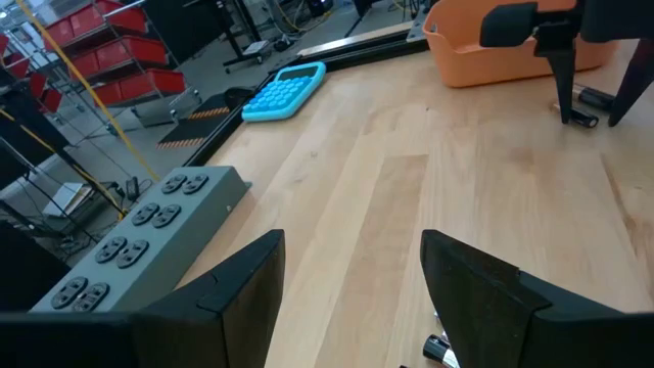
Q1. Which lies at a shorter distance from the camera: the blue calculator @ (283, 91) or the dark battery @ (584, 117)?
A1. dark battery

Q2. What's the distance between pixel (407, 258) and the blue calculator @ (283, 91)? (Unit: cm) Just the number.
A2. 41.3

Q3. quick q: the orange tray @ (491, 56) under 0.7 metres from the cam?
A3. yep

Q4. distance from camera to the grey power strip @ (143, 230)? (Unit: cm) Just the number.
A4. 35.7

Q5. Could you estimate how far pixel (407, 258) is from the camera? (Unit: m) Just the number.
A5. 0.259

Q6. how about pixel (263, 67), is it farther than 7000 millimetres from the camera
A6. nope

